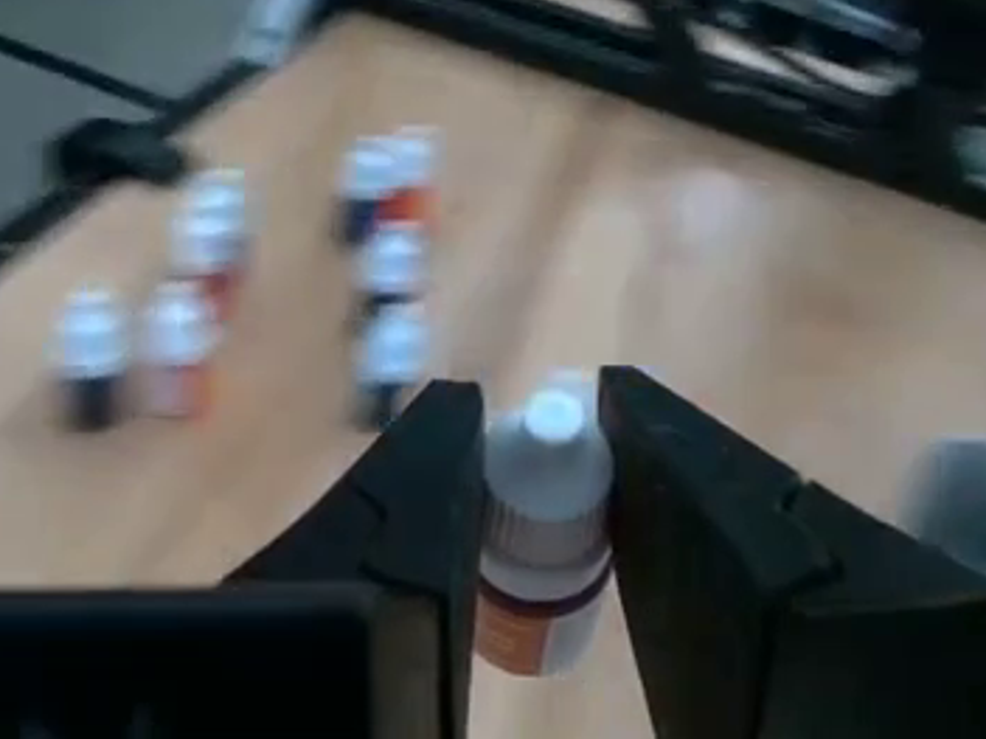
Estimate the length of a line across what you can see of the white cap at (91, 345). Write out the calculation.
Physical span: about 2.6 cm
Opposite edges: (91, 290), (91, 377)
Span in pixels = 377 - 290 = 87 px
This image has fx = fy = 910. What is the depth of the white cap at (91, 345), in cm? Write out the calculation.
Depth = focal length * physical span / span in pixels = 910 * 2.6 / 87 = 27.2 cm
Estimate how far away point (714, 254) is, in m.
0.440
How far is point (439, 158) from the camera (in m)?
0.457
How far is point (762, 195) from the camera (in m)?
0.498
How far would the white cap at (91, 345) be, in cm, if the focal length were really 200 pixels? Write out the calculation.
Depth = focal length * physical span / span in pixels = 200 * 2.6 / 87 = 6.0 cm
